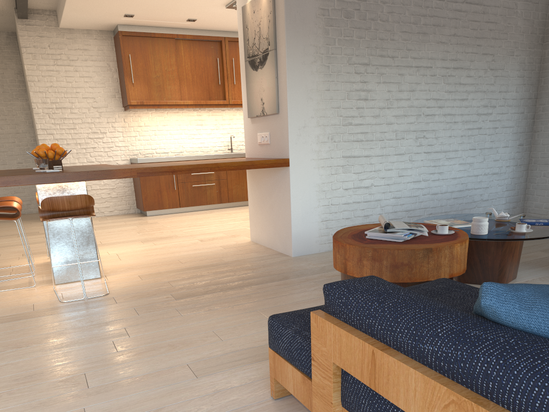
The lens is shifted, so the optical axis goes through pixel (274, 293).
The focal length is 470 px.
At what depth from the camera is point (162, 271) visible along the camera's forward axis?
13.8 feet

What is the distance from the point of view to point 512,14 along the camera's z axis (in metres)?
4.98

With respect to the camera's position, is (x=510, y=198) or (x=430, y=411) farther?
(x=510, y=198)

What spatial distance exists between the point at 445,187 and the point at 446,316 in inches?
176

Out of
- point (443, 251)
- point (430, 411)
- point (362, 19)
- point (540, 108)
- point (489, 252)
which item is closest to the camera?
point (430, 411)

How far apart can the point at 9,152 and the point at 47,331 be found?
692 cm

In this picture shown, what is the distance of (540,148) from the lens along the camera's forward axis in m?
5.55

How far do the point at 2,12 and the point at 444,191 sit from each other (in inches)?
266

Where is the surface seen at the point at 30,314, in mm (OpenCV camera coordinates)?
(-1693, 149, 3239)

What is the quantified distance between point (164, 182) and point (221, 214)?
3.51ft

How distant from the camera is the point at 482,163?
5.34 meters

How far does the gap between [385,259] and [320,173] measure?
195cm

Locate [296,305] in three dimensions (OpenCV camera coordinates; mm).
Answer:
(148, 84, 3179)

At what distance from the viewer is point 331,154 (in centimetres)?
443

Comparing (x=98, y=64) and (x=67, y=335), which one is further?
(x=98, y=64)

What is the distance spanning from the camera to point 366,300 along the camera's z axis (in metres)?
1.31

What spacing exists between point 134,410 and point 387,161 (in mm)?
3734

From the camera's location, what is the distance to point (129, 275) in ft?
13.5

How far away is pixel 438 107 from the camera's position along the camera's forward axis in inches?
191

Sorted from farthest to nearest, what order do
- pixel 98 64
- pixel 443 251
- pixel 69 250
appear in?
pixel 98 64 → pixel 69 250 → pixel 443 251

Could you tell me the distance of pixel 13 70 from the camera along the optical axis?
8057 millimetres

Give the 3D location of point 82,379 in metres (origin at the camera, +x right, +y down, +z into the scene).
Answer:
(-0.94, 0.42, 2.28)

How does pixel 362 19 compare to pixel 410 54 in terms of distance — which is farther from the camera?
pixel 410 54
